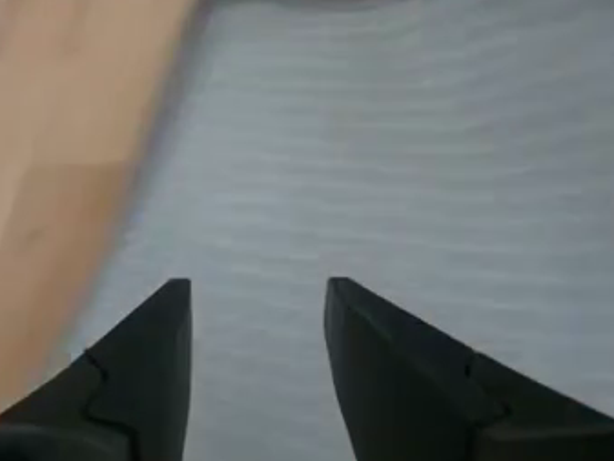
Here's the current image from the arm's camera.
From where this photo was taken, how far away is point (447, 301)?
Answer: 17.2 centimeters
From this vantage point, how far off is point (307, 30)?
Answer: 22.9 centimeters
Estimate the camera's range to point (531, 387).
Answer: 7.2 centimeters
